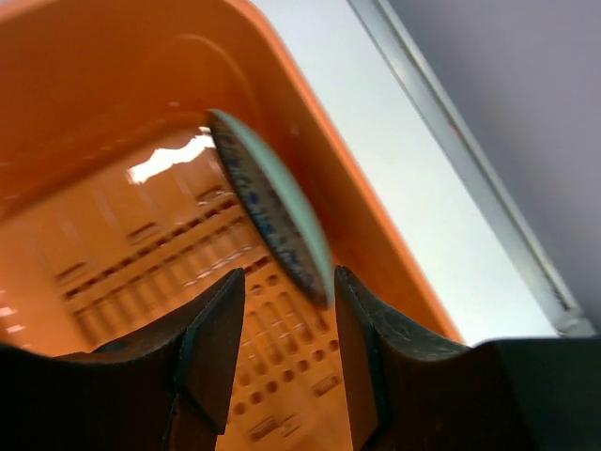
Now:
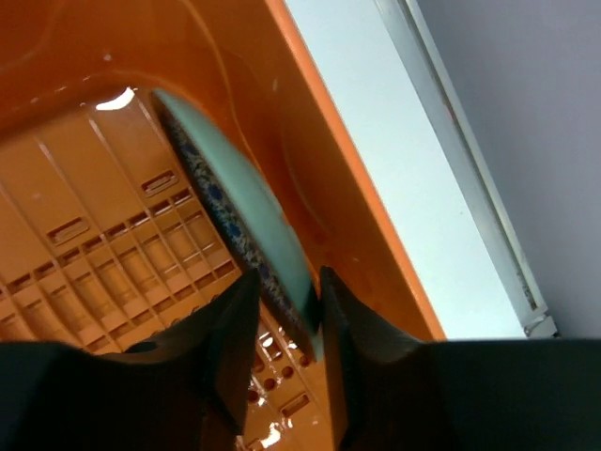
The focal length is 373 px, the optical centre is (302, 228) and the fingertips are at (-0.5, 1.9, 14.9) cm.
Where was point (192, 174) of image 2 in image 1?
[235, 184]
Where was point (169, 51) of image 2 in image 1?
[217, 94]
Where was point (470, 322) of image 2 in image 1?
[495, 319]
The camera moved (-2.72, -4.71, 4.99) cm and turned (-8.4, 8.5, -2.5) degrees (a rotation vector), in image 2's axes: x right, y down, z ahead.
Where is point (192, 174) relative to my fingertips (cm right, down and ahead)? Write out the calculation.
Match in image 1: (235, 184)
Lens distortion: small
Without the rotation = (235, 184) rotated by (8.4, -8.5, 2.5) degrees = (176, 120)
Parallax in y = 120 − 174 = -54 px
Pixels from centre = 120 − 228 = -108 px
Depth = (focal length × move down − pixels from centre × move ahead) / parallax = (373 × (-4.71) − (-108) × 4.99) / (-54) = (-1756.83 − (-538.92)) / (-54) = -1217.91 / (-54) = 22.6 cm
Right of the camera = (x − centre x) × depth / focal length = (192 − 302) × 22.6 / 373 = -6.7 cm
Down from the camera = (y − centre y) × depth / focal length = (174 − 228) × 22.6 / 373 = -3.3 cm
Offset = (right, down, depth) − fingertips = (-6.7, -3.3, 22.6) − (-0.5, 1.9, 14.9) = (-6.2, -5.2, 7.7) cm
Between the fingers? no
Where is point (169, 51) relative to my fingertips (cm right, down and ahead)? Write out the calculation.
Match in image 1: (217, 94)
Lens distortion: small
Without the rotation = (217, 94) rotated by (8.4, -8.5, 2.5) degrees = (156, 14)
Parallax in y = 14 − 51 = -37 px
Pixels from centre = 14 − 228 = -214 px
Depth = (focal length × move down − pixels from centre × move ahead) / parallax = (373 × (-4.71) − (-214) × 4.99) / (-37) = (-1756.83 − (-1067.86)) / (-37) = -688.97 / (-37) = 18.6 cm
Right of the camera = (x − centre x) × depth / focal length = (169 − 302) × 18.6 / 373 = -6.6 cm
Down from the camera = (y − centre y) × depth / focal length = (51 − 228) × 18.6 / 373 = -8.8 cm
Offset = (right, down, depth) − fingertips = (-6.6, -8.8, 18.6) − (-0.5, 1.9, 14.9) = (-6.1, -10.7, 3.7) cm
Between the fingers? no
